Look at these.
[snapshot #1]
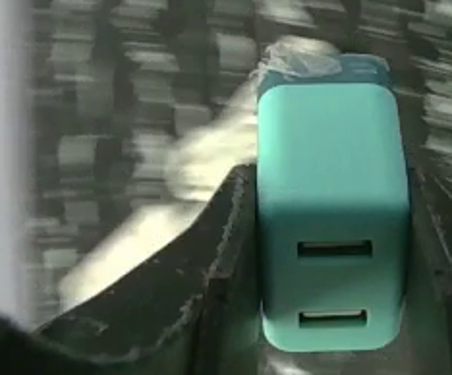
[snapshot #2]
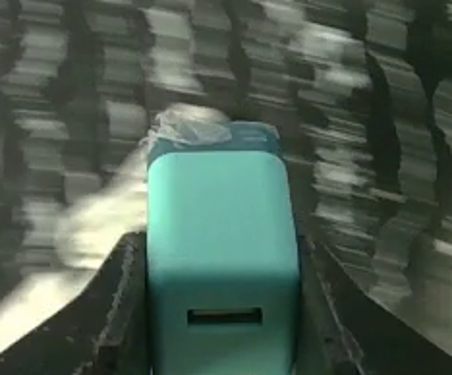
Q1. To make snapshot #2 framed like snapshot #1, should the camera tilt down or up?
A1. Down.

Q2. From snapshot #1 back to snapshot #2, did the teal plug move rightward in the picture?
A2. No.

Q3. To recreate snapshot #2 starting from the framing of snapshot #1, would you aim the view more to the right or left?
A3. Right.

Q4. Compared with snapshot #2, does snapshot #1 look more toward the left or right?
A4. Left.

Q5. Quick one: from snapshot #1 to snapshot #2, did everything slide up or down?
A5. Down.

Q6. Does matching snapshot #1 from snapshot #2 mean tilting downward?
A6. Yes.

